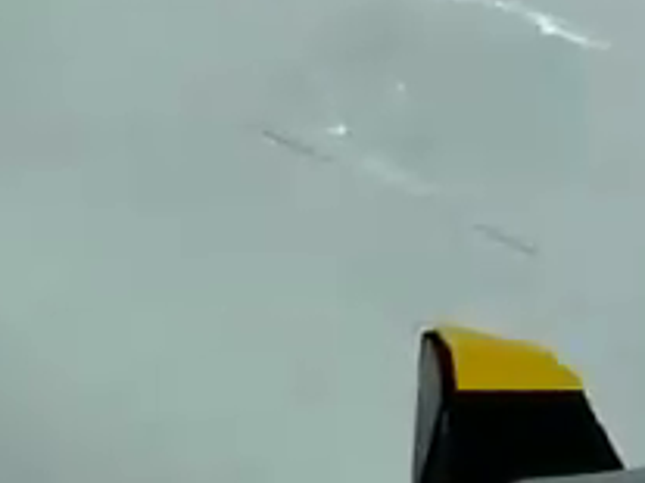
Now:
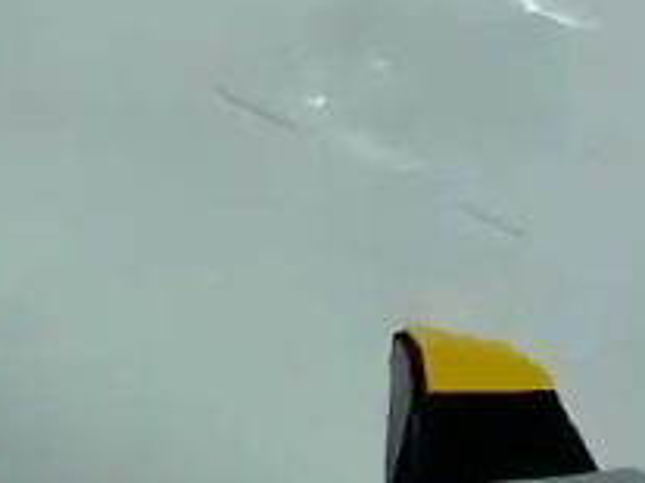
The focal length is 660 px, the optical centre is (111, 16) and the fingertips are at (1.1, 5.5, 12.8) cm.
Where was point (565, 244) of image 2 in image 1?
[583, 256]
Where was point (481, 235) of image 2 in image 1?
[499, 249]
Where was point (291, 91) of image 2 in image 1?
[308, 118]
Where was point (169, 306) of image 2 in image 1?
[188, 329]
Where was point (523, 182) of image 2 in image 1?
[540, 198]
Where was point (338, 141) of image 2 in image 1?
[357, 166]
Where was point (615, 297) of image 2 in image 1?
[633, 304]
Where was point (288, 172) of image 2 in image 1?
[306, 196]
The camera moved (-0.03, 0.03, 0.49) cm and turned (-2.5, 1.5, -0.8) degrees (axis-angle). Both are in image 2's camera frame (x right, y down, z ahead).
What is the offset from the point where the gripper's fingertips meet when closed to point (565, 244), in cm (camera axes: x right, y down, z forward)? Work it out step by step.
Same point in image 1: (583, 256)
Lens distortion: too large to triangulate
Estimated depth ≈ 22.4 cm
Right of the camera ≈ 19.7 cm
Down from the camera ≈ 9.9 cm
From the fingertips = (right, down, depth) - fingertips = (19.7, 9.9, 22.4) - (1.1, 5.5, 12.8) = (18.6, 4.4, 9.6) cm
Would closing now pinch that exact spot? no
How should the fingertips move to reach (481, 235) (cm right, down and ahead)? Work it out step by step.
Same point in image 1: (499, 249)
Lens distortion: too large to triangulate
Estimated depth ≈ 23.8 cm
Right of the camera ≈ 15.7 cm
Down from the camera ≈ 9.3 cm
From the fingertips = (right, down, depth) - fingertips = (15.7, 9.3, 23.8) - (1.1, 5.5, 12.8) = (14.6, 3.8, 11.0) cm
Would closing now pinch that exact spot? no
